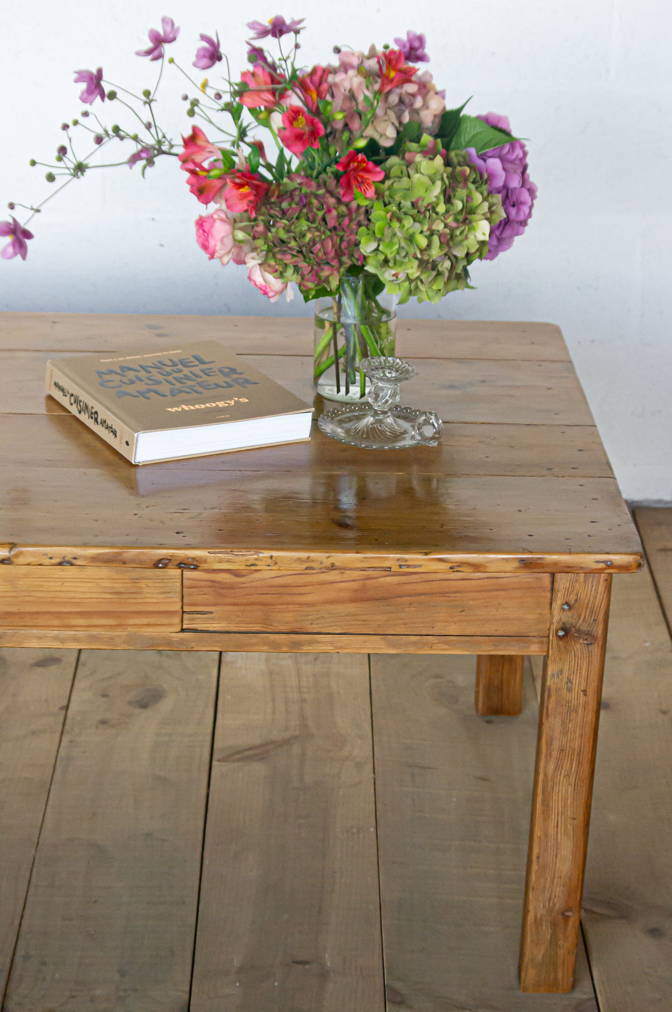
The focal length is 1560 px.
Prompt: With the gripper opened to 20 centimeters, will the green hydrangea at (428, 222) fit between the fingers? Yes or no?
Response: Yes.

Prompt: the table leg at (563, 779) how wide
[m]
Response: 0.052 meters.

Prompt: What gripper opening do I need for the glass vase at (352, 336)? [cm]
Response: 8.8 centimeters.

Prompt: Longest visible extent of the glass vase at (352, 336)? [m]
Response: 0.140 meters.

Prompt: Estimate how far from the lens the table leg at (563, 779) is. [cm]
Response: 148.4 centimeters.

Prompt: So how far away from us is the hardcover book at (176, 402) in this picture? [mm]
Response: 1577 millimeters.

